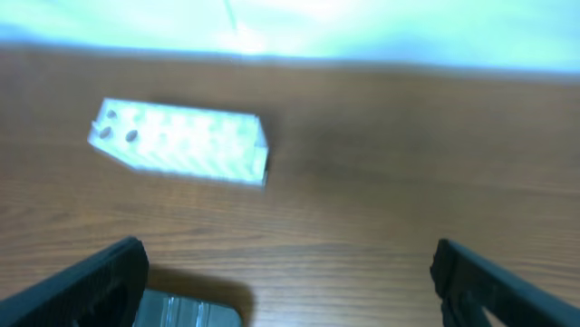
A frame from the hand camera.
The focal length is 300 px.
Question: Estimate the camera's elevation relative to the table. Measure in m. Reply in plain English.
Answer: The camera is at 0.367 metres.

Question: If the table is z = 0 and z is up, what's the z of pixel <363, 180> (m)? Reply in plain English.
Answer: It's 0.000 metres up.

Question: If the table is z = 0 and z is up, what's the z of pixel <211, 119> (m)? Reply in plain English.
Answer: Its height is 0.091 metres.

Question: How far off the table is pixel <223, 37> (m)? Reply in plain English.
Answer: It's 0.035 metres up.

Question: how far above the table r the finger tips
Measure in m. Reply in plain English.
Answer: The drop is 0.264 metres.

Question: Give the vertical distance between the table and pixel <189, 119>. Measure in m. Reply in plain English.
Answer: It's 0.091 metres up.

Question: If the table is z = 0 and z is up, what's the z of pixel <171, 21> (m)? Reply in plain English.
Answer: It's 0.059 metres up.

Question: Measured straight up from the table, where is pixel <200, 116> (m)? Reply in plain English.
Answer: Its height is 0.091 metres.

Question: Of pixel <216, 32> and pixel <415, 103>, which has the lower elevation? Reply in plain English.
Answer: Pixel <415, 103> is lower.

